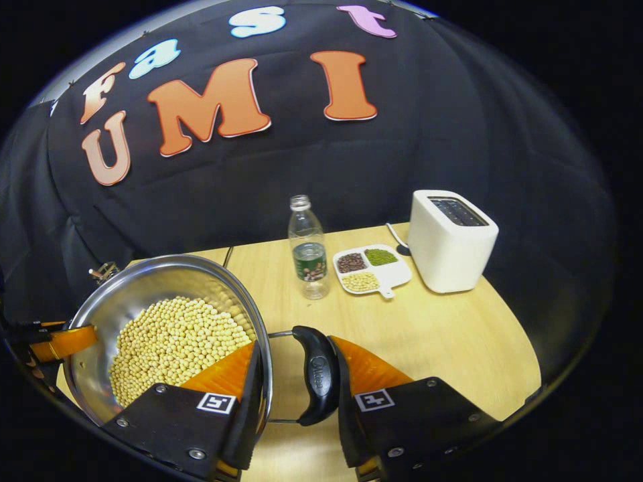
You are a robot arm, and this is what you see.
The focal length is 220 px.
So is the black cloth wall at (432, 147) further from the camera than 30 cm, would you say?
Yes.

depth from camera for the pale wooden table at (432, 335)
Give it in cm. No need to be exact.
29

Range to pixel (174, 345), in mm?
159

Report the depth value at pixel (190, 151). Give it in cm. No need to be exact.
47

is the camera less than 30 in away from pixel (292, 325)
Yes.

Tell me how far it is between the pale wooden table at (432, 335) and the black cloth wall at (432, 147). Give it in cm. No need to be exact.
59

